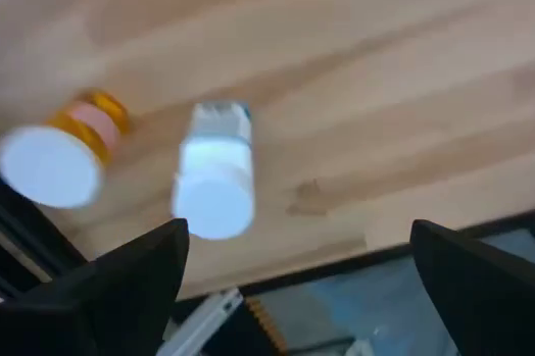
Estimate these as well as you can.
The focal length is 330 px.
[request] the small white-capped bottle near (212,188) broader than 1.8 centimetres
Return a boolean.
[reply] True
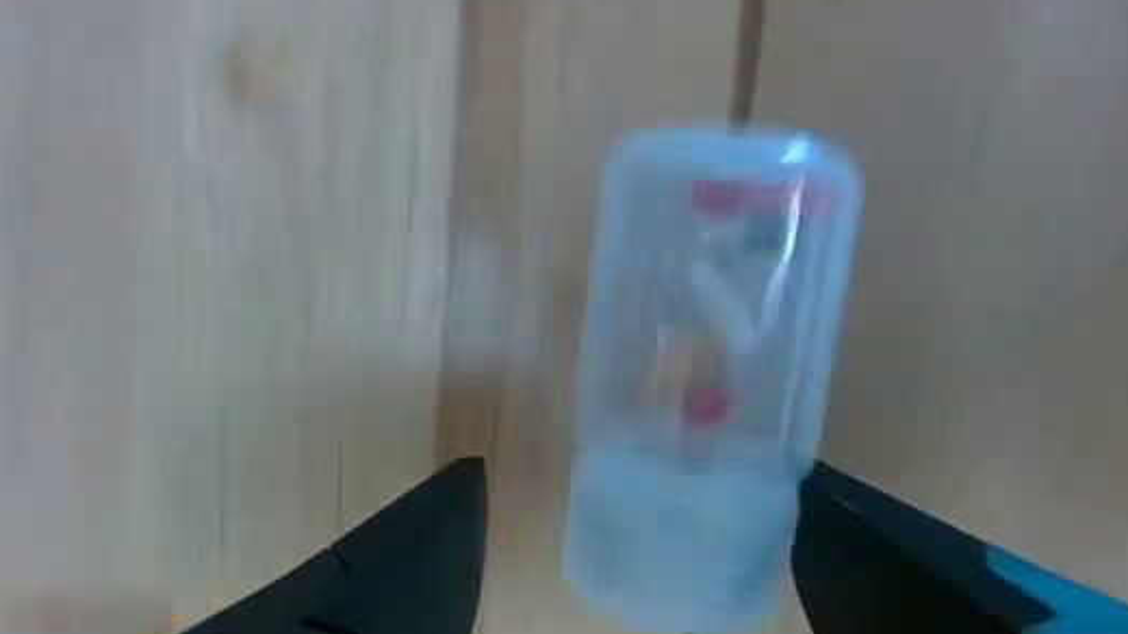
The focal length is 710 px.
[request] the small bottle broader than 2 centimetres
Return a boolean.
[reply] True
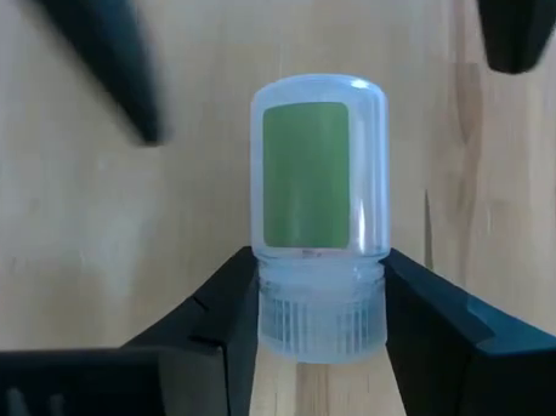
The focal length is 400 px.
[request] the green label broader than 0.8 centimetres
Return a boolean.
[reply] True
